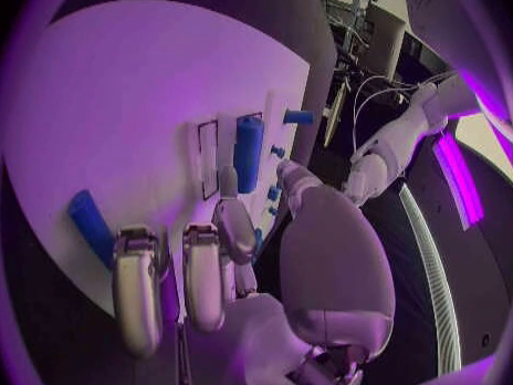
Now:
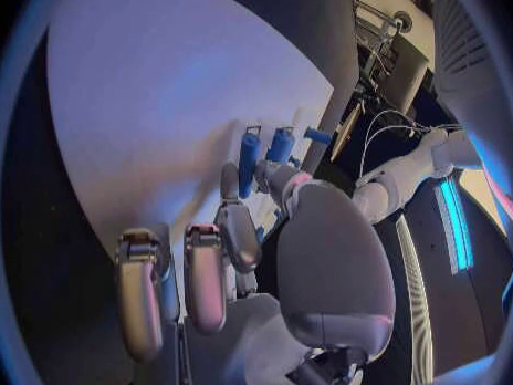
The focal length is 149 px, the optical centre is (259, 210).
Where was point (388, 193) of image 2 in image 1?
[386, 162]
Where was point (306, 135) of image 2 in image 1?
[287, 119]
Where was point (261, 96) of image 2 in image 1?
[220, 84]
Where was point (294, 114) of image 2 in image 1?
[266, 98]
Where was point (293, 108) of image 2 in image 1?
[264, 93]
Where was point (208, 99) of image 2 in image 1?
[154, 100]
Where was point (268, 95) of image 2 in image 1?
[228, 82]
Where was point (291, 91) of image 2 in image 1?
[257, 73]
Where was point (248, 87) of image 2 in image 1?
[200, 78]
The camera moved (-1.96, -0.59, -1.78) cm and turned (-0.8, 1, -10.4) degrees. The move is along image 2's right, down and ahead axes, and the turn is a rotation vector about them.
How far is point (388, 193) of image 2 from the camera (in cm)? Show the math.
Match in image 1: (386, 162)
Lens distortion: too large to triangulate
Estimated depth ≈ 29.4 cm
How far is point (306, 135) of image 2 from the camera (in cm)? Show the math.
Match in image 1: (287, 119)
Lens distortion: too large to triangulate
Estimated depth ≈ 23.0 cm
